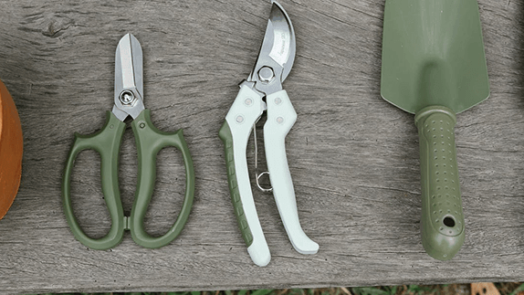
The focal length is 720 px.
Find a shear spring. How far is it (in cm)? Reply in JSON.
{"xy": [257, 162], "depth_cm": 60.7}
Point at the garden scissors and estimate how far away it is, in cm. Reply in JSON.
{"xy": [273, 137], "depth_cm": 59.2}
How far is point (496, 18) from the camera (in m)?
0.64
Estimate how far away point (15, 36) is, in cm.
62.4
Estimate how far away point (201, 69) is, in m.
0.62
